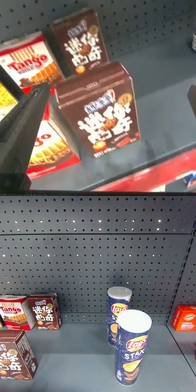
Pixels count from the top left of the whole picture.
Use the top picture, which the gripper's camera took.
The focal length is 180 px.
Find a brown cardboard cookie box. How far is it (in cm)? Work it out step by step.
Pixel: (104, 111)
Edge pixels: (68, 123), (134, 96)
Span in pixels = sqrt((134 - 68)^2 + (123 - 96)^2) = 71 px
True span: about 9.3 cm
Distance = focal length * true span / span in pixels = 180 * 9.3 / 71 = 23.6 cm
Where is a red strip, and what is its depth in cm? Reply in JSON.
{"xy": [159, 174], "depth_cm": 29.6}
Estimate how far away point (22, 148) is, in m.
0.086
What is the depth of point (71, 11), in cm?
38.5
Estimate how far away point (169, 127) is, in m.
0.331
